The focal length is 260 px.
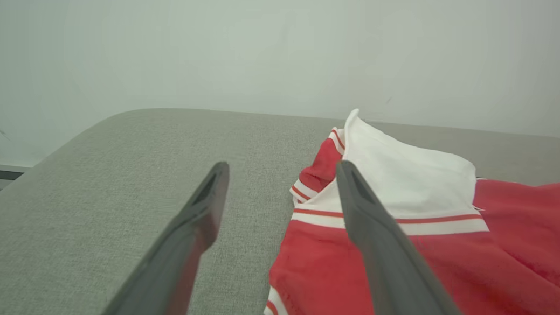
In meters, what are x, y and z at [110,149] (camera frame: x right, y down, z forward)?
(-0.230, -0.010, 0.348)

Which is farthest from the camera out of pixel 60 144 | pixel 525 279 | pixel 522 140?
pixel 60 144

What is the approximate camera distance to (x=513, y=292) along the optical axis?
0.560 ft

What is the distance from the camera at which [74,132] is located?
699 millimetres

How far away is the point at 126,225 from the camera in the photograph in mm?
235

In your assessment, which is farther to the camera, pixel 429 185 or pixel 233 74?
pixel 233 74

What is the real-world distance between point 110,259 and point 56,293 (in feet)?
0.132

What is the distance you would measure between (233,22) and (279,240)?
519 mm

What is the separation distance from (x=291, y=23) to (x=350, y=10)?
0.129 meters

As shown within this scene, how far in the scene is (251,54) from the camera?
23.86 inches

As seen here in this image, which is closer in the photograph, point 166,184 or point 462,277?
point 462,277

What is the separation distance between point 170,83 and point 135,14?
0.526 feet

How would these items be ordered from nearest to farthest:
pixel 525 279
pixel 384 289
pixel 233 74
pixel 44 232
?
pixel 384 289
pixel 525 279
pixel 44 232
pixel 233 74

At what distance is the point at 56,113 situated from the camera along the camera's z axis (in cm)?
67.5

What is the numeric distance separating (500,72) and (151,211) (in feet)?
2.579

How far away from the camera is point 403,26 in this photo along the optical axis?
0.570 metres

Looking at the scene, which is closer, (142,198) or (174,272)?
(174,272)

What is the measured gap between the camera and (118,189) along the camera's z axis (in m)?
0.276

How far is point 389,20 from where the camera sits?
56.5 centimetres

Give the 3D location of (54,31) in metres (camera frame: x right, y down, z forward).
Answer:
(-0.523, -0.293, 0.582)

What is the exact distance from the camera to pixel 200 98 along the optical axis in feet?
2.145

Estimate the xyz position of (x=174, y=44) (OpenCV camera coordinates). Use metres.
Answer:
(-0.241, -0.259, 0.598)

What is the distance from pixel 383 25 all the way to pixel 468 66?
23.0 cm
